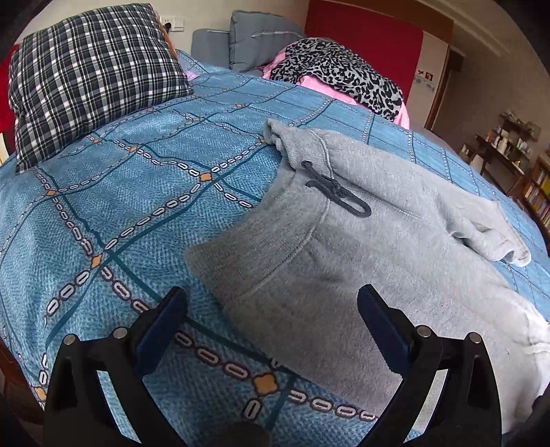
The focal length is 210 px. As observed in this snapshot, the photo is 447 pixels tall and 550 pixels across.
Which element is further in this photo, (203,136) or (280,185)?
(203,136)

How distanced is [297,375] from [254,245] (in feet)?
0.274

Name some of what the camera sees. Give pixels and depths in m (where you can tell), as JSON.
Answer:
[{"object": "plaid pillow", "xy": [86, 79]}, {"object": "bed", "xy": [103, 206], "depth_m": 0.146}]

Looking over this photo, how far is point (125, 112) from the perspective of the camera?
0.303m

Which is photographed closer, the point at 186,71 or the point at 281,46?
the point at 186,71

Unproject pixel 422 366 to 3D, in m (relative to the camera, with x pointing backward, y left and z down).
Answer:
(-0.044, -0.048, 0.045)

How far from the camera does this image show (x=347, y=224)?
189 mm

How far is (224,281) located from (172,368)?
0.187ft

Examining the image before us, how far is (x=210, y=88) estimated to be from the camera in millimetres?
498

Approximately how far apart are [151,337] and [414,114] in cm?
406.8

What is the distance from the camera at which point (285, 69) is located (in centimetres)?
97.8

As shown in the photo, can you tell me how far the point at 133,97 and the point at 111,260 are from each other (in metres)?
0.384

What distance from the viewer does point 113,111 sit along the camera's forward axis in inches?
10.73

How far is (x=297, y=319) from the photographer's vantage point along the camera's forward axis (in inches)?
4.27

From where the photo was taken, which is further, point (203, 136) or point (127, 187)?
point (203, 136)

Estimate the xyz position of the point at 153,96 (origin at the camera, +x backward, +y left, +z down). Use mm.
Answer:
(-347, 260, -288)

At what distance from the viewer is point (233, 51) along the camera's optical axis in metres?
0.889

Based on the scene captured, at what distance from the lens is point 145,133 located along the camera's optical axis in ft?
0.831
